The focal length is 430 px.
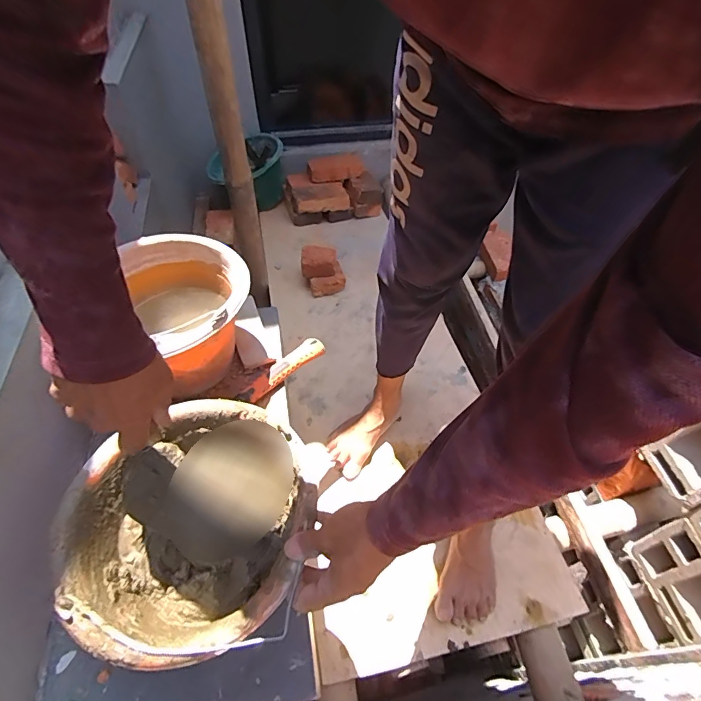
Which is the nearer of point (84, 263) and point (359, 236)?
point (84, 263)

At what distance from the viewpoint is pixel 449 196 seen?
55.9cm

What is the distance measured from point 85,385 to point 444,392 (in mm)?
834

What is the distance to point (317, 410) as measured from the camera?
3.312 ft

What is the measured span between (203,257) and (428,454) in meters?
0.53

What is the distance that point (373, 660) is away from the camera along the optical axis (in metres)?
0.70

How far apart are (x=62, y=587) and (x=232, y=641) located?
0.16m

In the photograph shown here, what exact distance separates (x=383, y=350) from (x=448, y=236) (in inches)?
12.15

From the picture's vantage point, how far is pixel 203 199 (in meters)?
1.67

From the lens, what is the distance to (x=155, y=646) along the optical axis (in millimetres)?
358

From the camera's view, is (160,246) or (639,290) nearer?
(639,290)

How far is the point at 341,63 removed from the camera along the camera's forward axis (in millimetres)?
2293

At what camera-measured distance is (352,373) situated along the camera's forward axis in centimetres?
109.2

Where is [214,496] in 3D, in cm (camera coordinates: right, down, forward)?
(-16.1, 17.3, 51.3)

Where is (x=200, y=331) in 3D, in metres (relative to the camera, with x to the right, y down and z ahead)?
(-0.196, -0.025, 0.565)

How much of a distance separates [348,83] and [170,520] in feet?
7.96

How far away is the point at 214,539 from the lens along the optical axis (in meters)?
0.50

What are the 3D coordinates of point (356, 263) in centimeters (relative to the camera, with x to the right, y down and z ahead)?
(2.1, -29.0, 144.2)

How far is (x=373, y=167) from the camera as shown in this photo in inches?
69.71

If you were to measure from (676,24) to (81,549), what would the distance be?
0.56 m

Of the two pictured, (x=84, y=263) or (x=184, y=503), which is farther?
(x=184, y=503)

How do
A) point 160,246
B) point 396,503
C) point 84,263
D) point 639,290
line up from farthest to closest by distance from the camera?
point 160,246 > point 396,503 > point 84,263 > point 639,290

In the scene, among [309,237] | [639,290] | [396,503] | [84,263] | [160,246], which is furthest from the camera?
[309,237]
